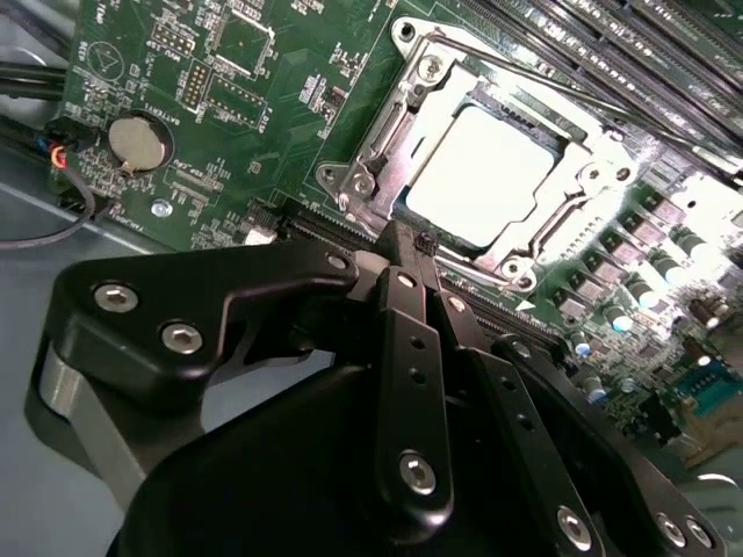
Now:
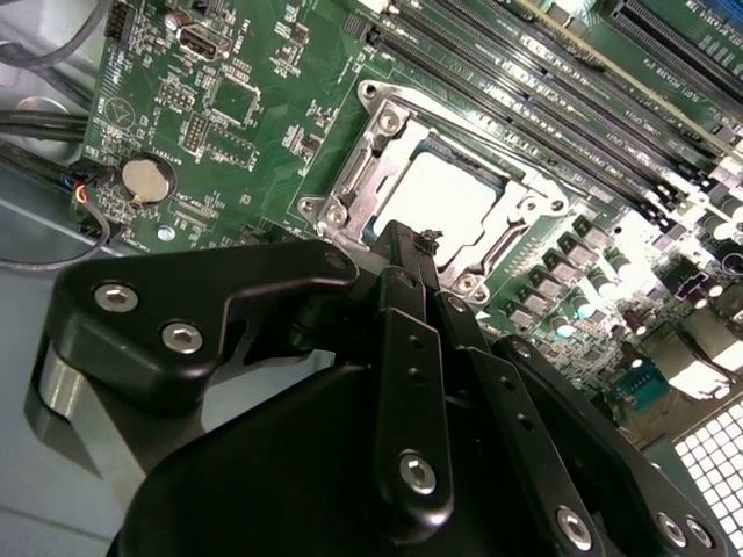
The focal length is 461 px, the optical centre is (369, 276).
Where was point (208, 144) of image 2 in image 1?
[211, 99]
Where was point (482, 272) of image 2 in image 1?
[530, 254]
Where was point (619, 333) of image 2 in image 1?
[681, 326]
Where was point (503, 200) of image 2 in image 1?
[560, 166]
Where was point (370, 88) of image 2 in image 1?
[407, 28]
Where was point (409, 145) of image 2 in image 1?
[452, 98]
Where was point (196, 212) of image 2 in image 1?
[197, 184]
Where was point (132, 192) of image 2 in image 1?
[121, 158]
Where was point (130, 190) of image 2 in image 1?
[119, 156]
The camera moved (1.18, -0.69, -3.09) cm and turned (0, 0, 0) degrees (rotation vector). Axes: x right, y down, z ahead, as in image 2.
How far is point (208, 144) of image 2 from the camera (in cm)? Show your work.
Match in image 1: (211, 99)
Lens distortion: small
With the camera's turn undone = (211, 99) rotated by (0, 0, 0) degrees = (211, 99)
Parallax in y = 99 - 144 = -45 px
Pixels from centre = 99 - 276 = -177 px
Depth = (focal length × move down - pixels from centre × move ahead) / parallax = (461 × (-0.69) - (-177) × (-3.09)) / (-45) = (-318.09 - 546.93) / (-45) = -865.02 / (-45) = 19.2 cm
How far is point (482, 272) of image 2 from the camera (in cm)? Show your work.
Match in image 1: (530, 254)
Lens distortion: small
With the camera's turn undone = (530, 254) rotated by (0, 0, 0) degrees = (530, 254)
Parallax in x = 530 - 482 = 48 px
Pixels from centre = 530 - 369 = 161 px
Depth = (focal length × move right - pixels from centre × move ahead) / parallax = (461 × 1.18 - 161 × (-3.09)) / 48 = (543.98 - (-497.49)) / 48 = 1041.47 / 48 = 21.7 cm
